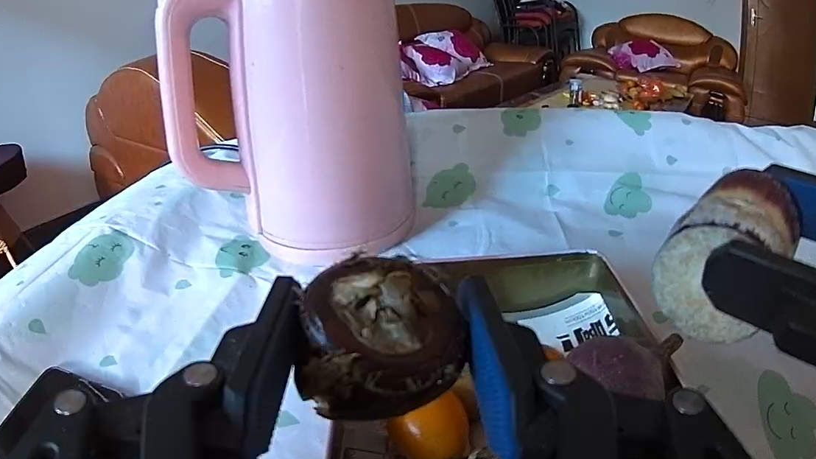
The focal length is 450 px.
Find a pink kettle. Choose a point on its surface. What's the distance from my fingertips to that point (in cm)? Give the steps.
Where the fingertips would meet: pixel (378, 291), depth ≈ 13.1 cm
Pink kettle: pixel (324, 173), depth ≈ 31.9 cm
Ahead = object depth - fingertip depth = 31.9 - 13.1 = 18.8 cm
Right of the fingertips ≈ -3.9 cm
Down from the fingertips ≈ -3.5 cm
Total distance = sqrt(ahead^2 + right^2 + down^2) = sqrt(18.8^2 + (-3.9)^2 + (-3.5)^2) = 19.5 cm
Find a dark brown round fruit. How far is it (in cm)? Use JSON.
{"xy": [381, 323], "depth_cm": 9.5}
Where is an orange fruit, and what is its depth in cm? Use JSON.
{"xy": [430, 436], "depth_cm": 16.1}
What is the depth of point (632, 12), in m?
3.575
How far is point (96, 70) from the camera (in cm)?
189.9
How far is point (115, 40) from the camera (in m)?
1.940
